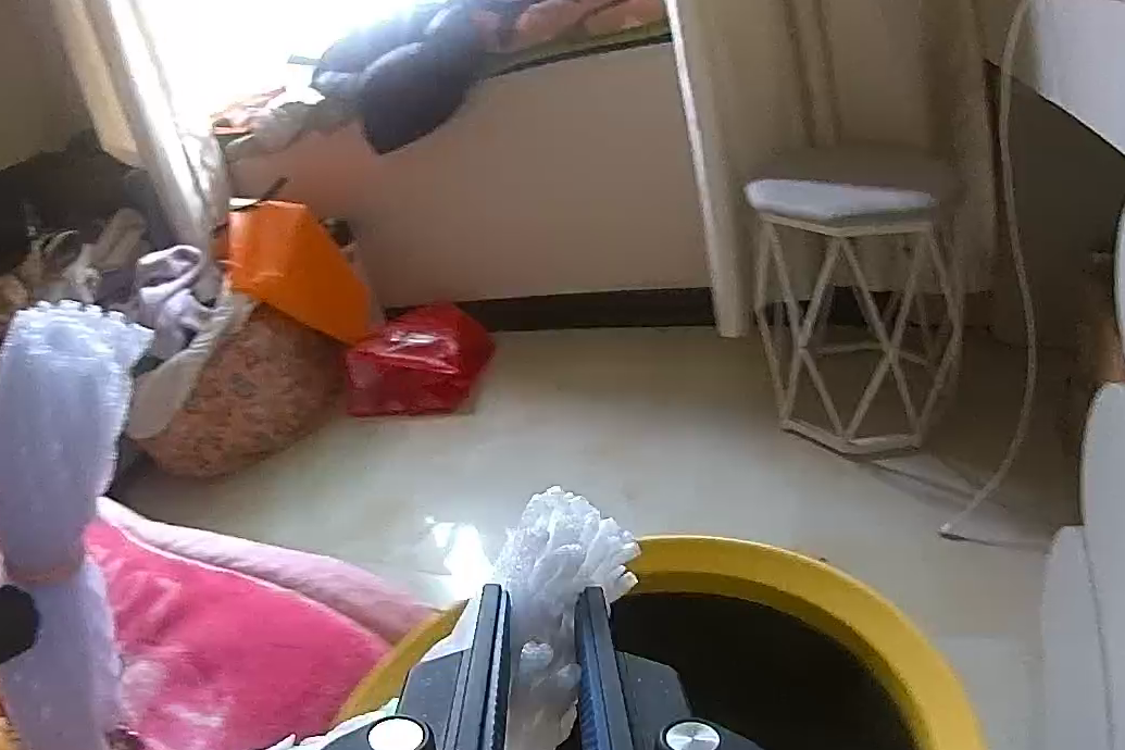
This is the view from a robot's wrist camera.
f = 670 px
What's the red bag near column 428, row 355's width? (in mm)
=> roughly 353 mm
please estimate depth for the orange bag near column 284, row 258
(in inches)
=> Somewhere near 57 in.
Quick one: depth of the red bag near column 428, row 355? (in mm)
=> The depth is 1517 mm.
